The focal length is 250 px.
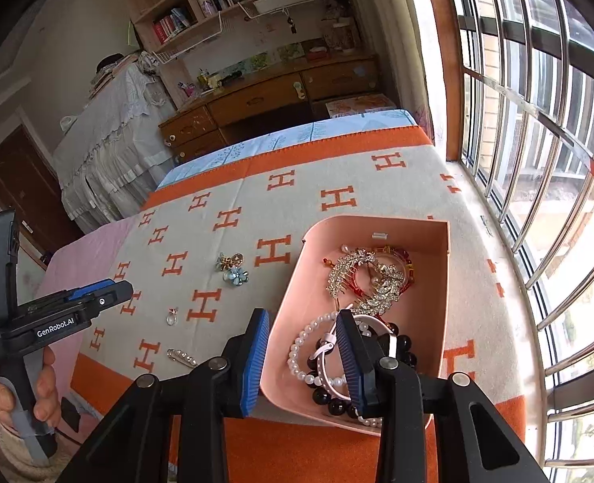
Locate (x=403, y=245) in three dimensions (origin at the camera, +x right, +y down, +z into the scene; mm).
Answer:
(106, 3, 229)

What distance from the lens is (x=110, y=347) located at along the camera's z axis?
0.943 ft

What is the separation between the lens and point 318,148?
440 millimetres

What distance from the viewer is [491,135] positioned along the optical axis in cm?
61.2

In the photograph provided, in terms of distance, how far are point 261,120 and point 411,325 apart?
48.27 inches

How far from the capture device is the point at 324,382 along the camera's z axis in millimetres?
168

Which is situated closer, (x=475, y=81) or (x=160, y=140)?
(x=475, y=81)

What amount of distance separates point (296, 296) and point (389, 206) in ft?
0.556

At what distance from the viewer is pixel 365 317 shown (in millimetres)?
176

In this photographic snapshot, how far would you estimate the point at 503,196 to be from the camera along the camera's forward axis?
60.8cm

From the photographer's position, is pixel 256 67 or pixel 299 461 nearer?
pixel 299 461

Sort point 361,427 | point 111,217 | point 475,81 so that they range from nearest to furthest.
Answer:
point 361,427 < point 475,81 < point 111,217

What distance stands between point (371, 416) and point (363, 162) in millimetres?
366

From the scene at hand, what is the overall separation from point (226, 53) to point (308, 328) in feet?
5.792

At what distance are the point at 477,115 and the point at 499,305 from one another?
2.705 feet

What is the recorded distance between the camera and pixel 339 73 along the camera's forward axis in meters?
0.897

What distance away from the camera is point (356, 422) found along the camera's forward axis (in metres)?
0.146

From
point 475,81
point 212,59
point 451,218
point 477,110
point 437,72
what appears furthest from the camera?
point 212,59

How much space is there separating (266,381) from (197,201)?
1.287 ft

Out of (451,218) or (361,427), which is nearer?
(361,427)

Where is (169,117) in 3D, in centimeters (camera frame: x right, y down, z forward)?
(-80.4, -79.5, 125.7)

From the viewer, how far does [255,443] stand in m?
0.160

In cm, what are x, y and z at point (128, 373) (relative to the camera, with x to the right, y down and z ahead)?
(-23.9, 18.0, 24.6)
